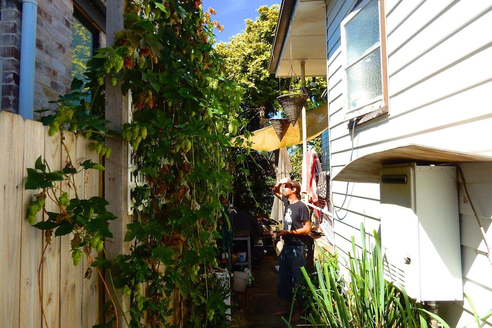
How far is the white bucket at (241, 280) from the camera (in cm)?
567.6
